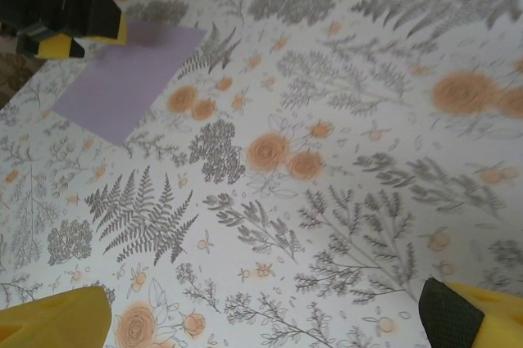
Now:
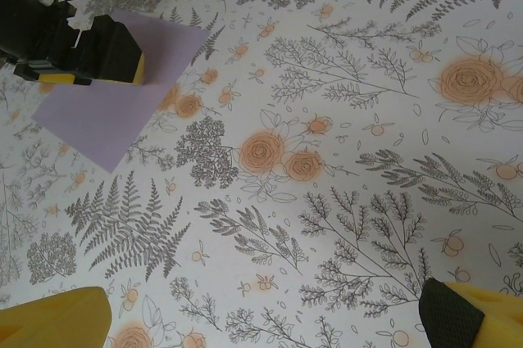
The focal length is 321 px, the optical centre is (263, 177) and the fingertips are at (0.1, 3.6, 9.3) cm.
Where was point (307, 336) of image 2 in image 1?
[299, 320]
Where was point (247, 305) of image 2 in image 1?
[245, 290]
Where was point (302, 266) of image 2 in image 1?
[298, 256]
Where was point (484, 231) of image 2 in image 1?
[467, 229]
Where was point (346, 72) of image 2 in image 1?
[349, 83]
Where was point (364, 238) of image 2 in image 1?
[357, 232]
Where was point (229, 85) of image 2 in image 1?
[242, 92]
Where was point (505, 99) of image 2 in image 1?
[493, 111]
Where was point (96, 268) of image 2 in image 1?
[109, 252]
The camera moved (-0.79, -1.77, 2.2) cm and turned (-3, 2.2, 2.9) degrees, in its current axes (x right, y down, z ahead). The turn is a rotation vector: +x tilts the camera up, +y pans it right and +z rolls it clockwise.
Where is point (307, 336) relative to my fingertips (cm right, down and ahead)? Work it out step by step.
Same point in image 1: (299, 320)
Lens distortion: small
Corrected for the turn = (299, 320) rotated by (3, -2.2, -2.9) degrees = (293, 298)
Parallax in y = 298 − 336 = -38 px
Pixels from centre = 298 − 177 = 121 px
Depth = (focal length × move down − pixels from centre × move ahead) / parallax = (321 × (-1.77) − 121 × 2.2) / (-38) = (-568.17 − 266.2) / (-38) = -834.37 / (-38) = 22.0 cm
Right of the camera ≈ 3.0 cm
Down from the camera ≈ 11.1 cm
Offset = (right, down, depth) − fingertips = (3.0, 11.1, 22.0) − (0.1, 3.6, 9.3) = (2.9, 7.5, 12.7) cm
If I closed now, would that point be between the fingertips? no
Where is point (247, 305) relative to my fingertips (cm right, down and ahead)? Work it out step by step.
Same point in image 1: (245, 290)
Lens distortion: small
Corrected for the turn = (245, 290) rotated by (3, -2.2, -2.9) degrees = (238, 273)
Parallax in y = 273 − 305 = -32 px
Pixels from centre = 273 − 177 = 96 px
Depth = (focal length × move down − pixels from centre × move ahead) / parallax = (321 × (-1.77) − 96 × 2.2) / (-32) = (-568.17 − 211.2) / (-32) = -779.37 / (-32) = 24.4 cm
Right of the camera = (x − centre x) × depth / focal length = (247 − 263) × 24.4 / 321 = -1.2 cm
Down from the camera = (y − centre y) × depth / focal length = (305 − 177) × 24.4 / 321 = 9.7 cm
Offset = (right, down, depth) − fingertips = (-1.2, 9.7, 24.4) − (0.1, 3.6, 9.3) = (-1.3, 6.1, 15.1) cm
If I closed now, would that point be between the fingertips? no
